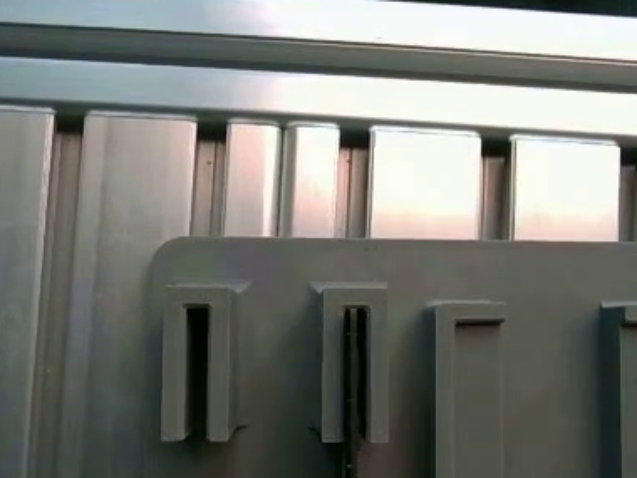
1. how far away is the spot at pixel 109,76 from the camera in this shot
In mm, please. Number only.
186
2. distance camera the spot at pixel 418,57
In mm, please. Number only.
191
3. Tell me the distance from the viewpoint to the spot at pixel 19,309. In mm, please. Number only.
175
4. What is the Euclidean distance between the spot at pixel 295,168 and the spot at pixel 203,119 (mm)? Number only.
29
